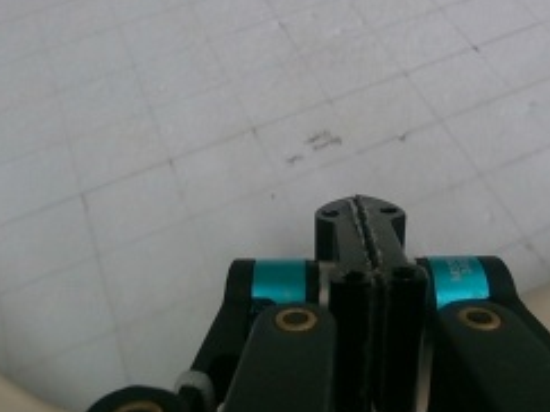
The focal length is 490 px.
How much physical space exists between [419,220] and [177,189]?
60 mm

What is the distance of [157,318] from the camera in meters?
0.109

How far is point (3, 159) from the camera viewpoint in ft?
0.451

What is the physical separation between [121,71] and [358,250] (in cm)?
10.3

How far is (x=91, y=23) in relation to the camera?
0.534 ft

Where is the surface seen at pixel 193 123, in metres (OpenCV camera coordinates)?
(-0.022, -0.022, 0.137)

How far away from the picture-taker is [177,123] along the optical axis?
13.8 centimetres

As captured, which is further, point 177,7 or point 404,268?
point 177,7

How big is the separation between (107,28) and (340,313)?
129 millimetres

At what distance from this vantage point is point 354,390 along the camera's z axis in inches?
2.95

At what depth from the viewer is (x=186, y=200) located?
12.4cm

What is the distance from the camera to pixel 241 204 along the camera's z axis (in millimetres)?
122

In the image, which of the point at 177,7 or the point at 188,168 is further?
the point at 177,7

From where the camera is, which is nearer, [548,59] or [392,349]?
[392,349]

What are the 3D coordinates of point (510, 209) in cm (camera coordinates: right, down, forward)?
(5.6, 0.1, 11.3)

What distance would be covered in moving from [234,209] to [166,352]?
0.121 ft

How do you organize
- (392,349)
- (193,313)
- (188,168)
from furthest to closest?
(188,168), (193,313), (392,349)

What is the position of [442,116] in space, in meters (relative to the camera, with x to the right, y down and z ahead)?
(0.045, -0.024, 0.130)

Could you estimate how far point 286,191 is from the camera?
0.123 m

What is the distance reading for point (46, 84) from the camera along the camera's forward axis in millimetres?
150

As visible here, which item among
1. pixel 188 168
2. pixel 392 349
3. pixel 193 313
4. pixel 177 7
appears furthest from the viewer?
pixel 177 7

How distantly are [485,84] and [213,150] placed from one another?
0.251ft

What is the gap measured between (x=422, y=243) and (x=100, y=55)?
4.37 inches
